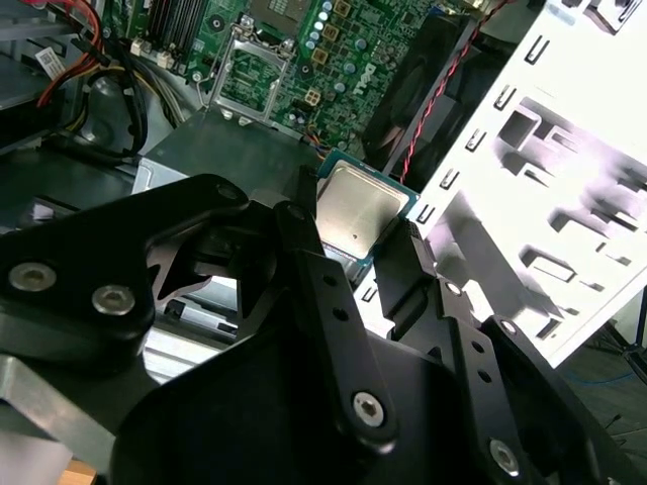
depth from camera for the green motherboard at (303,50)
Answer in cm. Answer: Estimated at 31.2 centimetres.
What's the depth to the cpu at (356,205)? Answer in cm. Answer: That's 14.8 centimetres.
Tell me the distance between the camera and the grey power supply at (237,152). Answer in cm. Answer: Around 27.3 centimetres.
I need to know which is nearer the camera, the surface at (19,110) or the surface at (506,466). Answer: Should be the surface at (506,466).
